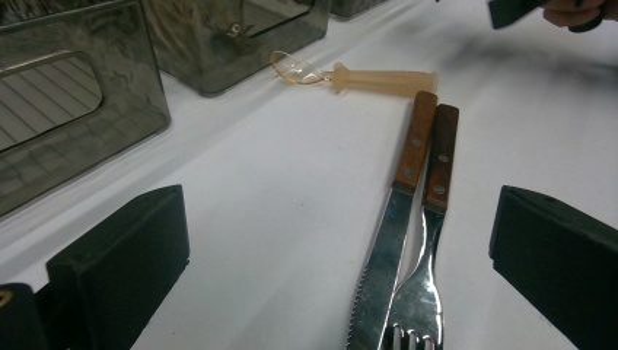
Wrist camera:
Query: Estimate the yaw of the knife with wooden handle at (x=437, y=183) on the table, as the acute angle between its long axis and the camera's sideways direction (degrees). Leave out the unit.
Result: 69
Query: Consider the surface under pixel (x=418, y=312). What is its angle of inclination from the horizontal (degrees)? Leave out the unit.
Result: 7
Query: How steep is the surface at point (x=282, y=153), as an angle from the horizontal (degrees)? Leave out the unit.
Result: 0
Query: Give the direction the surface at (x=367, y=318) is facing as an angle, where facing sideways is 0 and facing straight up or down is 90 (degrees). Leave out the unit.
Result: 89
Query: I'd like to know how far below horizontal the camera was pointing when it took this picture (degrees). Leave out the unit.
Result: 48
